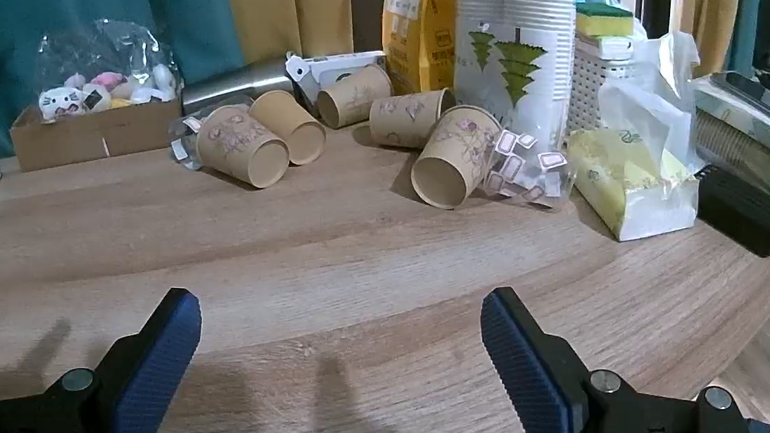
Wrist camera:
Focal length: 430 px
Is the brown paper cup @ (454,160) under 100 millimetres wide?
yes
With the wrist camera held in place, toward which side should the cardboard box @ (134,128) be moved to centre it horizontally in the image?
right
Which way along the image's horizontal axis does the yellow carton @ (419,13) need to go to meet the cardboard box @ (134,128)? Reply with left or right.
left
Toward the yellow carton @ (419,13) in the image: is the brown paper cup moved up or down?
up
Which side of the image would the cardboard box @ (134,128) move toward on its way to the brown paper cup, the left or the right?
right
